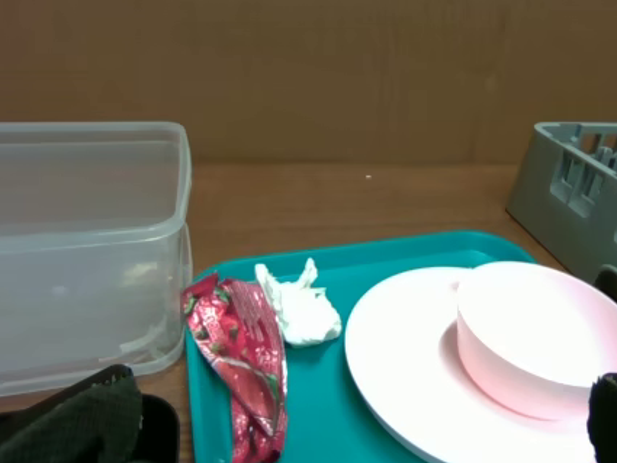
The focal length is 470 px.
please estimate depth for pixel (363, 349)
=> 310 millimetres
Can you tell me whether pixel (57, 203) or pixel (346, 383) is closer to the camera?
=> pixel (346, 383)
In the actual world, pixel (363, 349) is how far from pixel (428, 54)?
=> 409 millimetres
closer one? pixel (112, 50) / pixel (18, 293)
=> pixel (18, 293)
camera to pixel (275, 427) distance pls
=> 265 millimetres
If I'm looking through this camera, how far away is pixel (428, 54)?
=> 567 millimetres
